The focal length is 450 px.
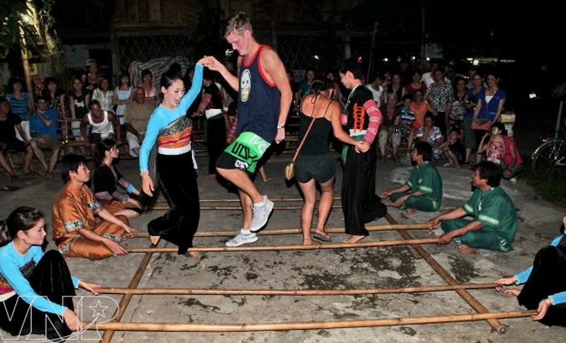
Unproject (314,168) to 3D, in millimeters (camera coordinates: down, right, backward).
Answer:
(-36, 334, -4652)

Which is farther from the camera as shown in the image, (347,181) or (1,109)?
(1,109)

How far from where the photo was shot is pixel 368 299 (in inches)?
157

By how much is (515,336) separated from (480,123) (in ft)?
19.9

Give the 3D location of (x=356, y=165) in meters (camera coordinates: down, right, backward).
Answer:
(-0.07, 0.81, -4.90)

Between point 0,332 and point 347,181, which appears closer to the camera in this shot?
point 0,332

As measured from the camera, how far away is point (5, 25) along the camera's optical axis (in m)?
4.21

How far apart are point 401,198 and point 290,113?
4989 millimetres

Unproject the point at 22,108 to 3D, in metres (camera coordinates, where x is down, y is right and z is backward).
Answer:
(-1.25, -5.17, -8.85)

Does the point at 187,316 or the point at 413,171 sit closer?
the point at 187,316

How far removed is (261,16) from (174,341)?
13.2m

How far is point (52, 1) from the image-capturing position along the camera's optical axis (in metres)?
4.85

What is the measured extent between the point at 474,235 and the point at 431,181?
49.1 inches

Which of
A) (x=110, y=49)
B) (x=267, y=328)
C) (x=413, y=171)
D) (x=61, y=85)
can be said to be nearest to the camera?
(x=267, y=328)

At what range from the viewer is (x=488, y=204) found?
15.5 feet

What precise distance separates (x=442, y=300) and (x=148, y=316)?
8.33ft

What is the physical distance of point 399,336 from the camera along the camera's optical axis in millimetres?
3454

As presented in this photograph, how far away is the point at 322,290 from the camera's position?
13.1 ft

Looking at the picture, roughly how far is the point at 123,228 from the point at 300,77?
1077 cm

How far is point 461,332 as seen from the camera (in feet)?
11.4

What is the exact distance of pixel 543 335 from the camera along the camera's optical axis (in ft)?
11.3

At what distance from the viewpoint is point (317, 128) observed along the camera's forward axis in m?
4.61

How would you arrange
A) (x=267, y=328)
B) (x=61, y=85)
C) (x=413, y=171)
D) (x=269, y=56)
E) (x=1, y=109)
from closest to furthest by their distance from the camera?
(x=267, y=328) → (x=269, y=56) → (x=413, y=171) → (x=1, y=109) → (x=61, y=85)
